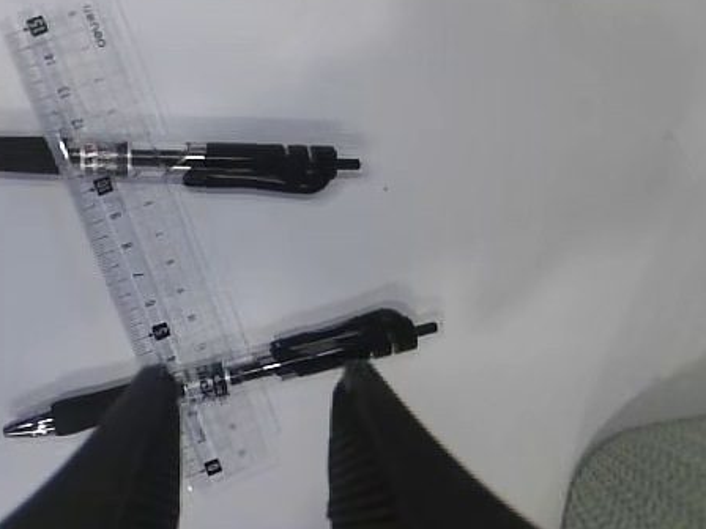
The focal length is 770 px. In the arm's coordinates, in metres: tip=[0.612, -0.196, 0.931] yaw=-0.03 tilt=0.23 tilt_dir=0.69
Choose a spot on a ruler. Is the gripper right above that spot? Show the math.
Ruler: at (139, 232)
Where the gripper would land: (171, 193)
Offset right in the image: about -0.011 m
Offset up in the image: about -0.012 m
Image right, in the arm's axes = (cos(yaw), sin(yaw)) = (cos(-0.03), sin(-0.03)) = (1.000, -0.030)
Image up, in the arm's axes = (-sin(yaw), cos(yaw)) = (0.030, 1.000)
Move = offset right * image right + offset up * image up = -0.011 * (1.000, -0.030) + (-0.012) * (0.030, 1.000) = (-0.011, -0.012) m
New position = tip + move = (0.612, -0.196) + (-0.011, -0.012) = (0.601, -0.208) m
Length of the move = sqrt((-0.011)^2 + (-0.012)^2) = 0.016 m
Lined up (within 0.02 m)? 0.016 < 0.02, so yes
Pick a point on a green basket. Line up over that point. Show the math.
Green basket: at (675, 509)
Where the gripper would land: (171, 193)
Offset right in the image: about 0.144 m
Offset up in the image: about -0.089 m
Image right, in the arm's axes = (cos(yaw), sin(yaw)) = (cos(-0.03), sin(-0.03)) = (1.000, -0.030)
Image up, in the arm's axes = (-sin(yaw), cos(yaw)) = (0.030, 1.000)
Move = offset right * image right + offset up * image up = 0.144 * (1.000, -0.030) + (-0.089) * (0.030, 1.000) = (0.141, -0.093) m
New position = tip + move = (0.612, -0.196) + (0.141, -0.093) = (0.753, -0.289) m
Length of the move = sqrt(0.141^2 + (-0.093)^2) = 0.169 m
Lined up before moving (within 0.02 m)? 0.169 >= 0.02, so no
